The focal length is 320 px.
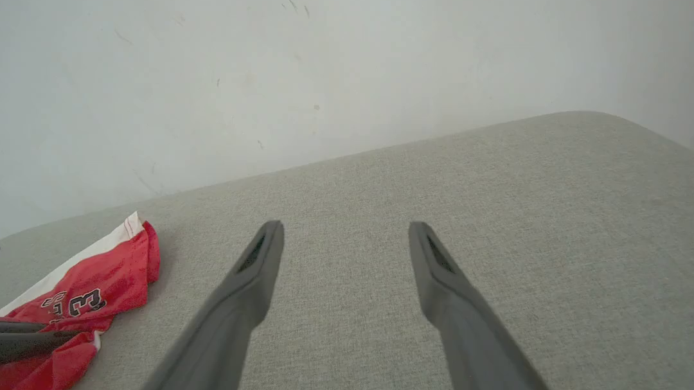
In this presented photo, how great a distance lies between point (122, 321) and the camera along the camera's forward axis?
0.270m

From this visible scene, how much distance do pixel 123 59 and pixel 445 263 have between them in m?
0.615

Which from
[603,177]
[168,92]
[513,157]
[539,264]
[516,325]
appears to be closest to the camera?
[516,325]

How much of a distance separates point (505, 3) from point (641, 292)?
1.512 feet

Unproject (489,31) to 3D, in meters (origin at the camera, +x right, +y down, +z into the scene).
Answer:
(0.232, -0.266, 0.504)

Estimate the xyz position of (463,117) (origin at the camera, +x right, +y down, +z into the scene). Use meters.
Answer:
(0.220, -0.145, 0.591)

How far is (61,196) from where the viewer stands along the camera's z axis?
65.1 centimetres

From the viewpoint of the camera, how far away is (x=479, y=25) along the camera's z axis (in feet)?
1.632

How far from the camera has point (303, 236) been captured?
1.029 feet

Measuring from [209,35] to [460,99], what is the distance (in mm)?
437

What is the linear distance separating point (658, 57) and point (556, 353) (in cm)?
65.5

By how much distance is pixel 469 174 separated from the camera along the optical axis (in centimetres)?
35.2

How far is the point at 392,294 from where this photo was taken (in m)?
0.240

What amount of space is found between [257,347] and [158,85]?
49.3cm

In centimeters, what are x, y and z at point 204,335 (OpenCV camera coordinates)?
(-2.9, 2.9, 6.4)

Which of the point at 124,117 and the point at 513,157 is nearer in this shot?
the point at 513,157

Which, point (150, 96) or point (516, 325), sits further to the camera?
point (150, 96)

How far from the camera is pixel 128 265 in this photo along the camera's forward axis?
29.4 centimetres

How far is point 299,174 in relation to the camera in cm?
44.7

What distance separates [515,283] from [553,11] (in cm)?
49.2

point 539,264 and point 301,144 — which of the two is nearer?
point 539,264

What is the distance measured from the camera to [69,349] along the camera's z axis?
9.39 inches

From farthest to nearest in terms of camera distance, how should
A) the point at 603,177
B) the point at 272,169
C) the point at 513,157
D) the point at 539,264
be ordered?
1. the point at 272,169
2. the point at 513,157
3. the point at 603,177
4. the point at 539,264
